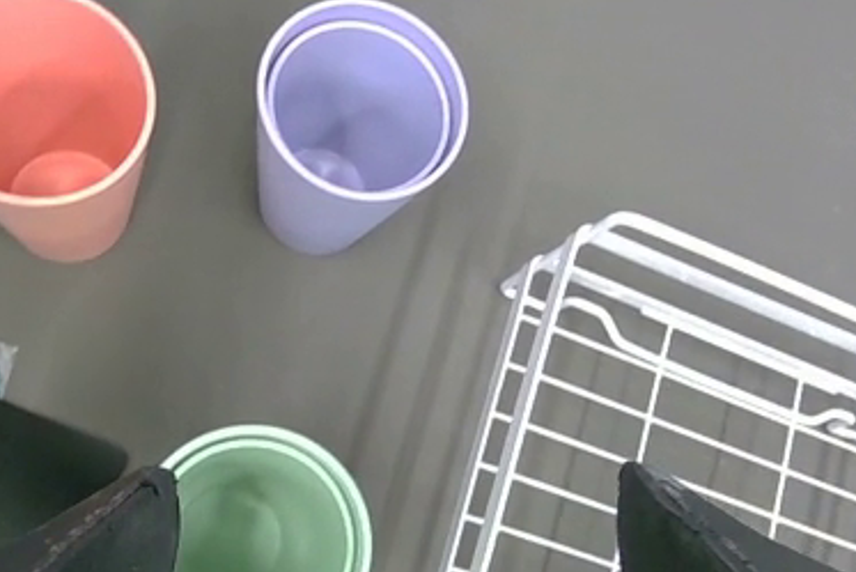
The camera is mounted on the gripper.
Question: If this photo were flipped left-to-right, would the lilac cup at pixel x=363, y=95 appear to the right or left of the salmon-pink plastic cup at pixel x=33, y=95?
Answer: left

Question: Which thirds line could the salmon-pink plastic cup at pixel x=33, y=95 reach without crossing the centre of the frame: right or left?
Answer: left

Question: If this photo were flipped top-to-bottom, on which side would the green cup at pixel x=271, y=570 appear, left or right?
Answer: left

